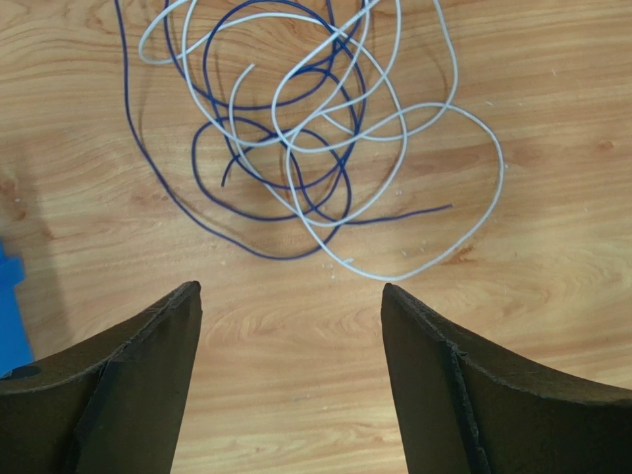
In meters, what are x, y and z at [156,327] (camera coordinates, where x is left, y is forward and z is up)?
(0.038, 0.098, -0.021)

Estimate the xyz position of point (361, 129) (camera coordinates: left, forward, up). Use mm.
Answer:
(-27, 259, 64)

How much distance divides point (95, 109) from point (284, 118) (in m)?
0.110

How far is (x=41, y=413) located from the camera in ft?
0.173

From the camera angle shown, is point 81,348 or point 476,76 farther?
point 476,76

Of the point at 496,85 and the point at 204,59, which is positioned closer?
the point at 204,59

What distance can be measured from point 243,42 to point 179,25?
0.037m

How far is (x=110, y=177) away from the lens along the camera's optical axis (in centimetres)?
25.0

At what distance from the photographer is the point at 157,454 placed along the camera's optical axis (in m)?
0.100

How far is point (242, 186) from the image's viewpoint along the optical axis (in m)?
0.259

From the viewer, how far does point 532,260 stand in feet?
0.947

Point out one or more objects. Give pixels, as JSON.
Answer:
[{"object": "cables", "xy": [301, 129]}]

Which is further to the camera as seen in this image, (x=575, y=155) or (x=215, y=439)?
(x=215, y=439)

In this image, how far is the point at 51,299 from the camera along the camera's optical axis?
0.263 m

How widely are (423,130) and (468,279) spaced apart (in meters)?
0.102

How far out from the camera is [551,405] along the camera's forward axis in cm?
5.3

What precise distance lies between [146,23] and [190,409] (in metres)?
0.247

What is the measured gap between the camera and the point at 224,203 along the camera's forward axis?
0.854ft
